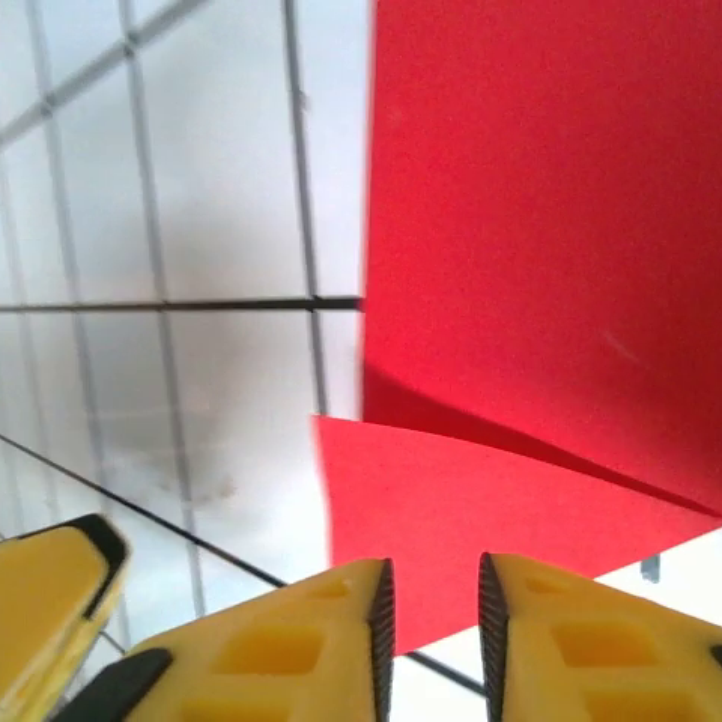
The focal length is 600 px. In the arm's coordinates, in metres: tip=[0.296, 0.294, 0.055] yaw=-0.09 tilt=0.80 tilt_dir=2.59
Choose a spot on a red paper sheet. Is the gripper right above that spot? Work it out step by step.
Red paper sheet: at (587, 164)
Going straight down, the gripper lands at: (579, 505)
Gap right in the picture ≈ 0.002 m
Gap up in the picture ≈ 0.069 m
Picture right, in the arm's axes = (cos(yaw), sin(yaw)) = (cos(-0.09), sin(-0.09)) = (0.996, -0.090)
Picture up, in the arm's axes = (-sin(yaw), cos(yaw)) = (0.090, 0.996)
Move = gap right × picture right + gap up × picture up = 0.002 × (0.996, -0.090) + 0.069 × (0.090, 0.996) = (0.008, 0.069) m
New position = tip + move = (0.296, 0.294) + (0.008, 0.069) = (0.304, 0.363) m
Length of the move = √(0.008² + 0.069²) = 0.069 m
Lined up (within 0.02 m)? 0.069 ≥ 0.02, so no
